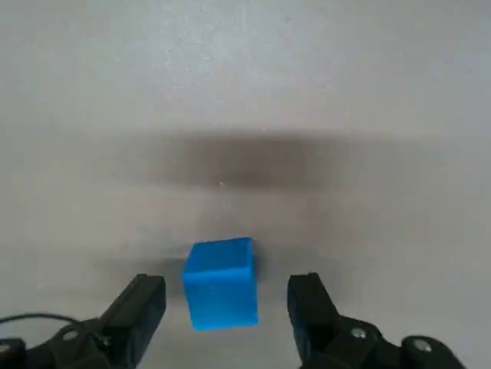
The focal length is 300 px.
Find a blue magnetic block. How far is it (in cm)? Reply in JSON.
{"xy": [221, 282], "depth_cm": 14.9}
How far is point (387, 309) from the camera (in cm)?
19.3
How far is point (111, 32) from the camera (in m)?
0.149
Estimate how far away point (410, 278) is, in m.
0.186
